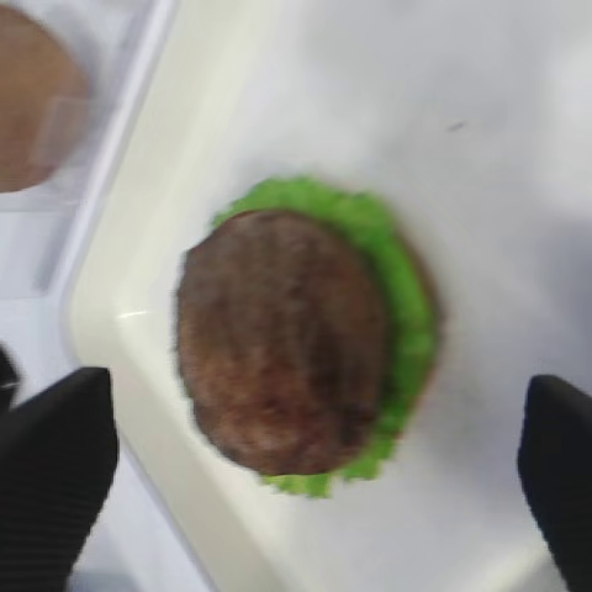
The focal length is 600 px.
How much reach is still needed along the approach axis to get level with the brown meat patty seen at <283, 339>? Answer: Something like 0.055 m.
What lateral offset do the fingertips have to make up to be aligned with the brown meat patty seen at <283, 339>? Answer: Probably 0.013 m to the left.
